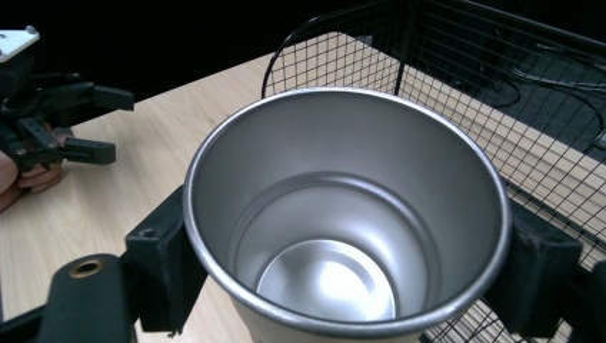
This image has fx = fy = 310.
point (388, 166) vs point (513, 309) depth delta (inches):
1.4
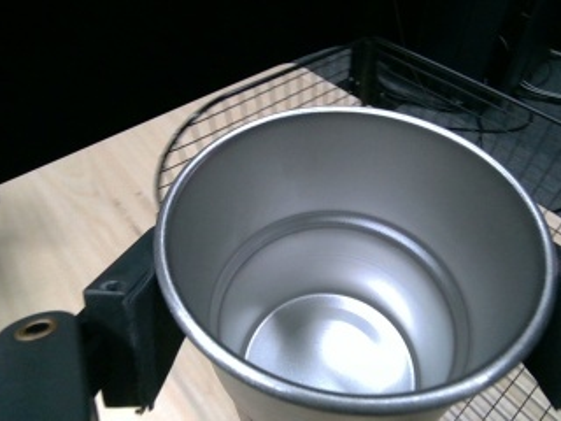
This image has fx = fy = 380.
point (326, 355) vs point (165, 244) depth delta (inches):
1.9
